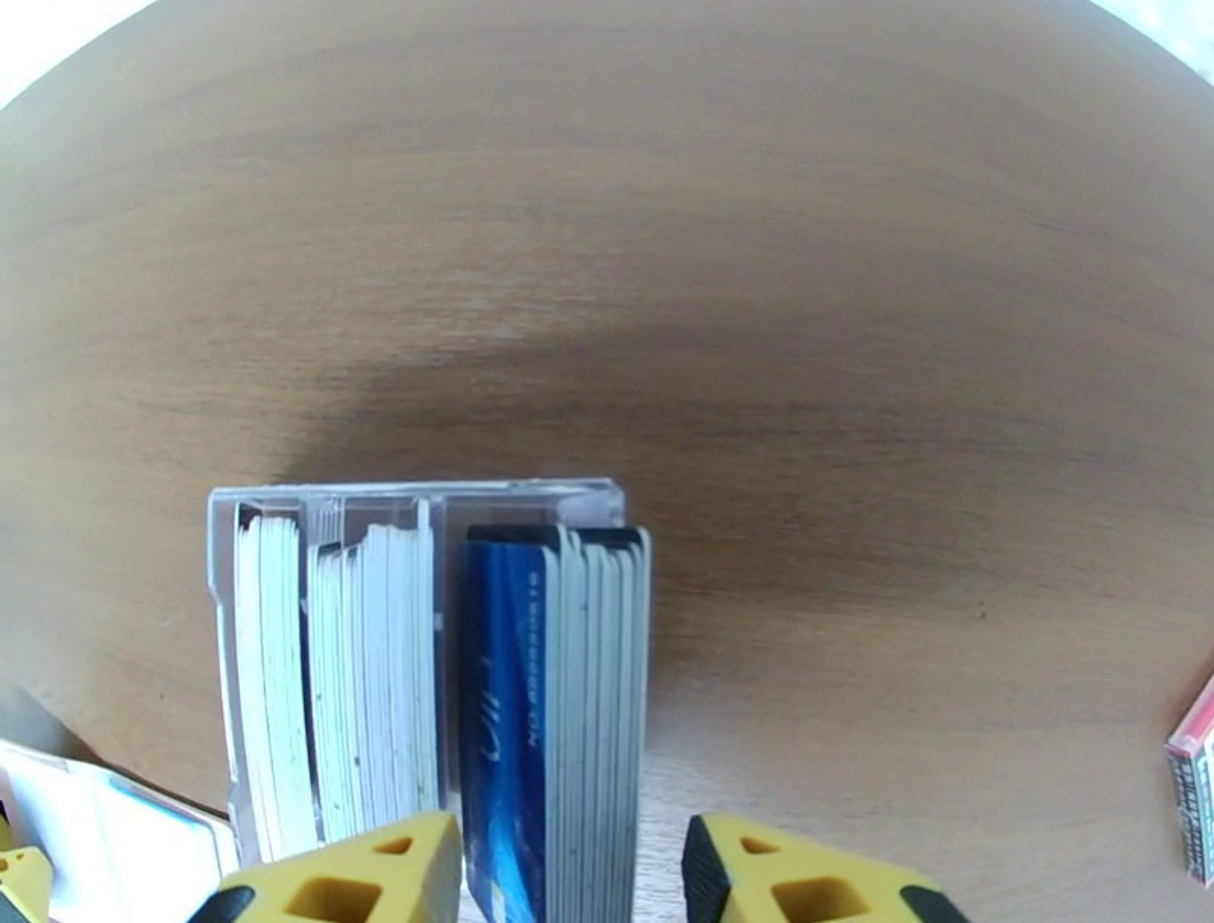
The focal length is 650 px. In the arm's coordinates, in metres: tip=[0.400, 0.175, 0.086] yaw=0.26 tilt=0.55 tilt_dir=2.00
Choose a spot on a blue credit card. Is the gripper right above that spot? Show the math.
Blue credit card: pixel (503, 574)
Going straight down, the gripper lands at: (613, 814)
Error right in the image ≈ -0.018 m
Error up in the image ≈ 0.039 m
Image right, in the arm's axes = (cos(yaw), sin(yaw)) = (cos(0.26), sin(0.26)) = (0.966, 0.257)
Image up, in the arm's axes = (-sin(yaw), cos(yaw)) = (-0.257, 0.966)
Move = error right × image right + error up × image up = -0.018 × (0.966, 0.257) + 0.039 × (-0.257, 0.966) = (-0.027, 0.033) m
Goal = tip + move = (0.400, 0.175) + (-0.027, 0.033) = (0.373, 0.208) m
Length of the move = √((-0.027)² + 0.033²) = 0.043 m
Lined up (within 0.02 m)? 0.043 ≥ 0.02, so no
